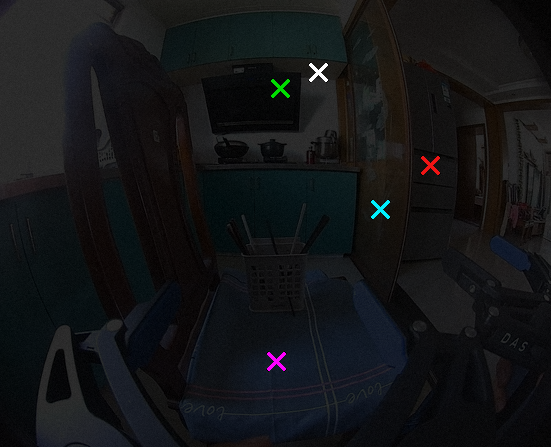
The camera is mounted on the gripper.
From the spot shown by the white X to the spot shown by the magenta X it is 2.37 m.
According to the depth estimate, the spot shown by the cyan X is 1.26 m from the camera.
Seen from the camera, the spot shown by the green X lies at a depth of 1.67 m.
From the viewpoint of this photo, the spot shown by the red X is 1.37 m away.
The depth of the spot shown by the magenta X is 0.33 m.
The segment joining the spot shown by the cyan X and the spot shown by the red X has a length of 0.79 m.
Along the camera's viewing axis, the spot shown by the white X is 1.76 m out.
